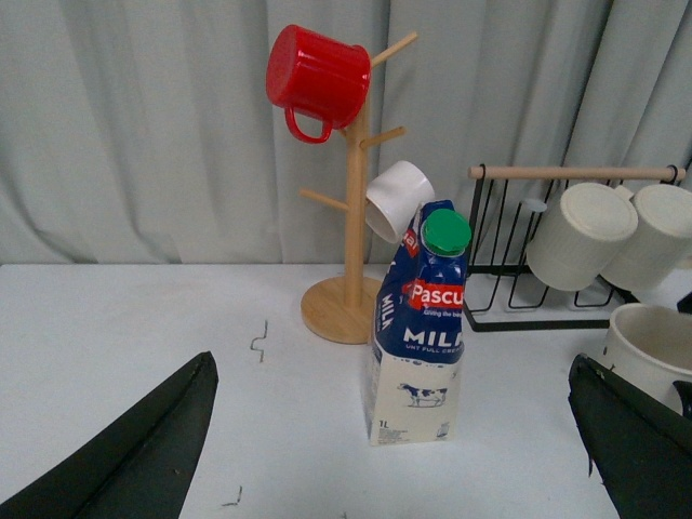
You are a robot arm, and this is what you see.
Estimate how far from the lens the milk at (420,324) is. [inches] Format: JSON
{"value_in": 11.0}
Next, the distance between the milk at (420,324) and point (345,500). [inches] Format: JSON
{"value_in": 6.3}
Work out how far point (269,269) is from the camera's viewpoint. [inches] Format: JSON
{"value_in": 24.4}
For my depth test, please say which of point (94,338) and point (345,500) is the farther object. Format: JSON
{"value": "point (94,338)"}
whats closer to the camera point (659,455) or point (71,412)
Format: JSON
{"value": "point (659,455)"}
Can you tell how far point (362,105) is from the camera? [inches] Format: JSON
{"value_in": 14.7}
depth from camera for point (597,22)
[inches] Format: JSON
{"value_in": 18.2}
